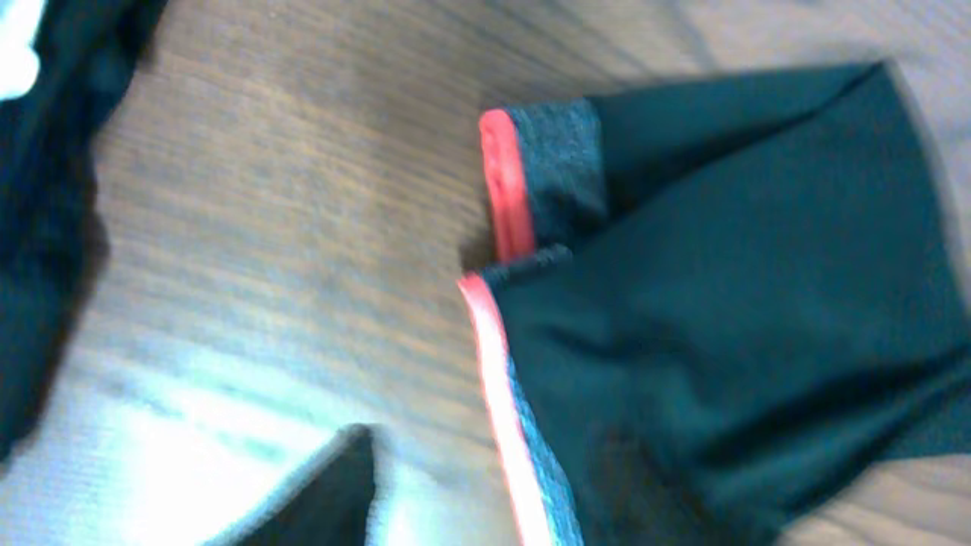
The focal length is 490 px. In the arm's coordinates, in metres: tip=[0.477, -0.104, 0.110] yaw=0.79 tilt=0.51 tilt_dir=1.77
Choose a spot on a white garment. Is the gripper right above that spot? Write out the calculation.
White garment: pixel (15, 84)
Where the gripper would land: (403, 342)
Offset right in the picture ≈ -0.108 m
Offset up in the picture ≈ 0.080 m
Picture right, in the arm's axes = (cos(yaw), sin(yaw)) = (cos(0.79), sin(0.79)) = (0.704, 0.710)
Picture up, in the arm's axes = (-sin(yaw), cos(yaw)) = (-0.710, 0.704)
Move = offset right * picture right + offset up * picture up = -0.108 * (0.704, 0.710) + 0.080 * (-0.710, 0.704) = (-0.133, -0.020) m
New position = tip + move = (0.477, -0.104) + (-0.133, -0.020) = (0.344, -0.124) m
Distance to move = sqrt((-0.133)^2 + (-0.020)^2) = 0.134 m
Lined up (within 0.02 m)? 0.134 >= 0.02, so no
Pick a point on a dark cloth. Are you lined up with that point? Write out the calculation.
Dark cloth: pixel (733, 310)
Where the gripper would land: (403, 342)
Offset right in the picture ≈ 0.162 m
Offset up in the picture ≈ 0.011 m
Picture right, in the arm's axes = (cos(yaw), sin(yaw)) = (cos(0.79), sin(0.79)) = (0.704, 0.710)
Picture up, in the arm's axes = (-sin(yaw), cos(yaw)) = (-0.710, 0.704)
Move = offset right * picture right + offset up * picture up = 0.162 * (0.704, 0.710) + 0.011 * (-0.710, 0.704) = (0.106, 0.123) m
New position = tip + move = (0.477, -0.104) + (0.106, 0.123) = (0.583, 0.019) m
Distance to move = sqrt(0.106^2 + 0.123^2) = 0.162 m
Lined up (within 0.02 m)? 0.162 >= 0.02, so no
